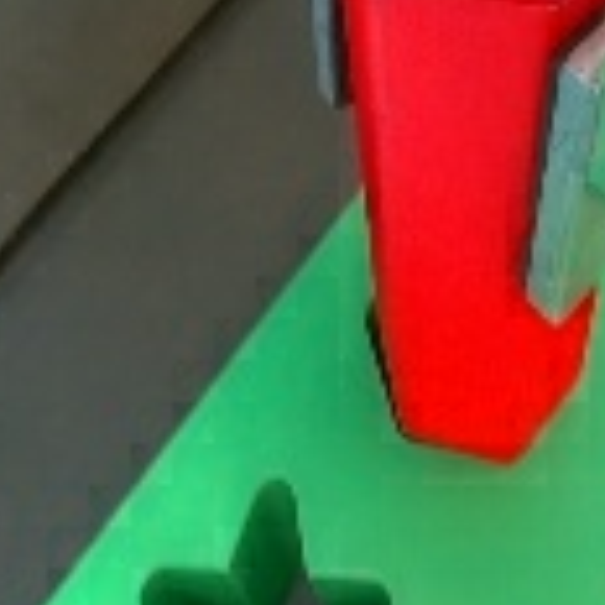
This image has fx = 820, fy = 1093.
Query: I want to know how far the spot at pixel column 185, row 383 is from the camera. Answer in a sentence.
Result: The camera sees the spot at pixel column 185, row 383 at a depth of 26.5 cm.
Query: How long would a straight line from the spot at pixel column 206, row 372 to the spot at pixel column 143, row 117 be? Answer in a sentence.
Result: Measured in 3D, the distance from the spot at pixel column 206, row 372 to the spot at pixel column 143, row 117 is 8.8 cm.
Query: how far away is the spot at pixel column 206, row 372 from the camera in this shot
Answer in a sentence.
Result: The spot at pixel column 206, row 372 has a depth from the camera of 26.5 cm.
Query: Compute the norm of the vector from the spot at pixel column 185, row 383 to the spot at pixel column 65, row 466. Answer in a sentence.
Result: In the real scene, the spot at pixel column 185, row 383 and the spot at pixel column 65, row 466 are separated by 4.1 cm, point to point.
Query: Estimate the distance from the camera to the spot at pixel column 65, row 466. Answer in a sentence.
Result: The spot at pixel column 65, row 466 sits 26.1 cm from the camera.
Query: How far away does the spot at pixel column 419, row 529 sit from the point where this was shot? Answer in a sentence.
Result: Along the camera's viewing axis, the spot at pixel column 419, row 529 is 18.3 cm out.
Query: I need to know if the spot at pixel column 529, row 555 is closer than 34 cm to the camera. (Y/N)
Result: Y
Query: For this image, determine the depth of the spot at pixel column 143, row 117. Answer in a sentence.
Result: The spot at pixel column 143, row 117 lies at roughly 31.3 cm from the camera.
